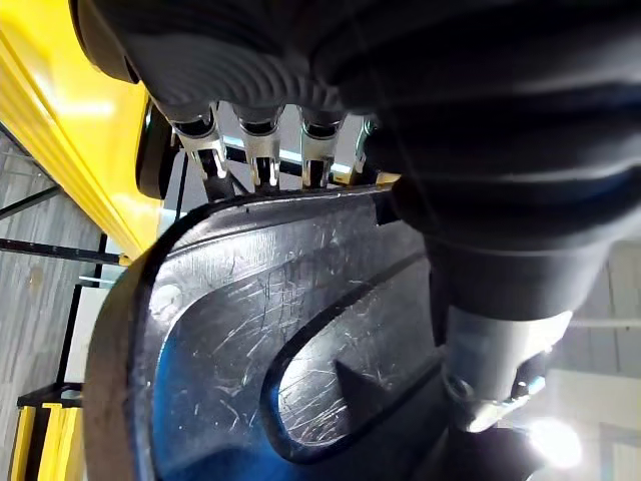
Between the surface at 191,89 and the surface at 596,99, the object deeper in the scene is the surface at 191,89.
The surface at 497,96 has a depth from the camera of 5 cm.
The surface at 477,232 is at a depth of 6 cm.
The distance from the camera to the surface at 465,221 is 6 cm.
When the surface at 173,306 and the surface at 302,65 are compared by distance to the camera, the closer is the surface at 302,65.
